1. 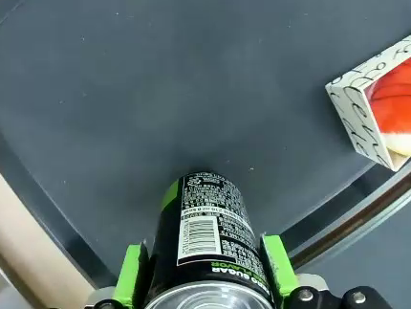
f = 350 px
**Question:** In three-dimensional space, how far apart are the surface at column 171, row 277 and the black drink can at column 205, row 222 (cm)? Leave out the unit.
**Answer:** 3.4

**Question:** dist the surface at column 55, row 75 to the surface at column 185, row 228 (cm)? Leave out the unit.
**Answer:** 14.4

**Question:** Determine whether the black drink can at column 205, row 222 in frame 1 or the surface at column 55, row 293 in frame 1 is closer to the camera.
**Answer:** black drink can at column 205, row 222 in frame 1

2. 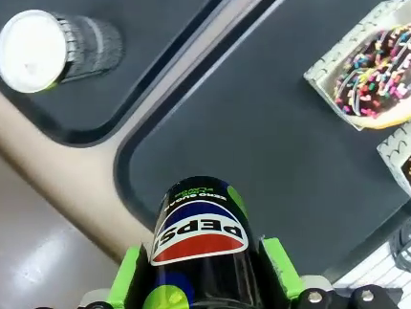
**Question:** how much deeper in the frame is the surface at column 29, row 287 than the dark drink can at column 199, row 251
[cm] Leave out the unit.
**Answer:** 27.2

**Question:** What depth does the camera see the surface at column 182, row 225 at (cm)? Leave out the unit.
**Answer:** 14.6

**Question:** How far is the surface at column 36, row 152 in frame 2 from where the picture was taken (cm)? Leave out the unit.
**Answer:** 33.8

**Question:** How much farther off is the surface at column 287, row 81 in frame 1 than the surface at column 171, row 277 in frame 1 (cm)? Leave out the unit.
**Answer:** 10.8

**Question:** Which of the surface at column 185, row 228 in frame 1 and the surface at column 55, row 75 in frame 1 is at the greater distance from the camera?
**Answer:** surface at column 55, row 75 in frame 1

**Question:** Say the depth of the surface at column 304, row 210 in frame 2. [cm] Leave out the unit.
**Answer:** 33.4

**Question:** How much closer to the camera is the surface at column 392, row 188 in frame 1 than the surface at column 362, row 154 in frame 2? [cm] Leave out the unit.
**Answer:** 8.1

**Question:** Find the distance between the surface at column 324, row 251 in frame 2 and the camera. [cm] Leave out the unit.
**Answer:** 34.9

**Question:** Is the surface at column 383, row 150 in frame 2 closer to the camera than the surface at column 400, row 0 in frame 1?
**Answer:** Nope

